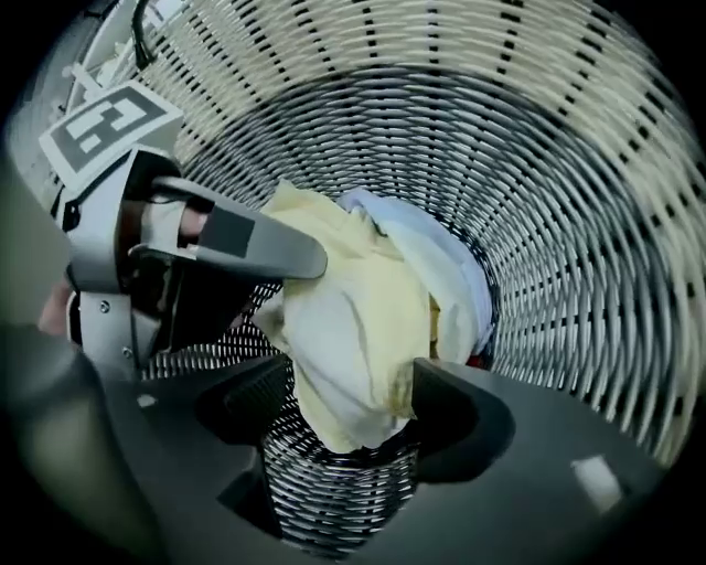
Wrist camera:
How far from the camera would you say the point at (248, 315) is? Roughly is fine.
24 centimeters or so.
